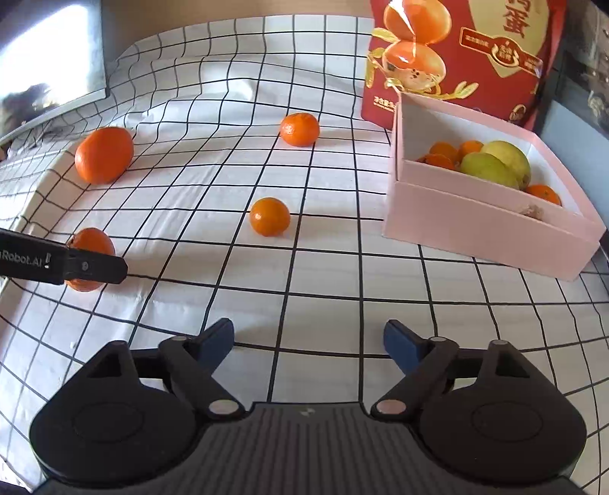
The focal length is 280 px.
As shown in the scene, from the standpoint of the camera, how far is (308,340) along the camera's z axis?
15.8 cm

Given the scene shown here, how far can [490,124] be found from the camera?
27.5 centimetres

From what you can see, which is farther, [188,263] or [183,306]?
[188,263]

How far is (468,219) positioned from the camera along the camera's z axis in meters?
0.18

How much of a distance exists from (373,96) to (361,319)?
328 millimetres

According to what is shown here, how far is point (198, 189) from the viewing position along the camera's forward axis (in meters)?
0.26

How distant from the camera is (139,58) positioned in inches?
13.88

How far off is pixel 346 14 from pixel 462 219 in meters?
0.36

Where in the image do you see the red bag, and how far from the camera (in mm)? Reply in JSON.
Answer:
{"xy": [457, 57], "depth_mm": 243}

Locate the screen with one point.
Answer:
[50, 65]

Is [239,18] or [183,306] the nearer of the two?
[183,306]

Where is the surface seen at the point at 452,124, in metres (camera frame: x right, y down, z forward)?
(0.182, -0.164, 0.294)

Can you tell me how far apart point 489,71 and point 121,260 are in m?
0.42

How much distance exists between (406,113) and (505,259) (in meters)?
0.22

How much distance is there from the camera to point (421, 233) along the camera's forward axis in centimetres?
20.1

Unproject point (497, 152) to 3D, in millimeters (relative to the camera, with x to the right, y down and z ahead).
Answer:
(192, -104, 225)

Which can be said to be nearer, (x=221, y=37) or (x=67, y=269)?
(x=67, y=269)

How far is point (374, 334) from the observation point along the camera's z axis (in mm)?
160

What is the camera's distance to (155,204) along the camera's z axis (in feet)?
0.81
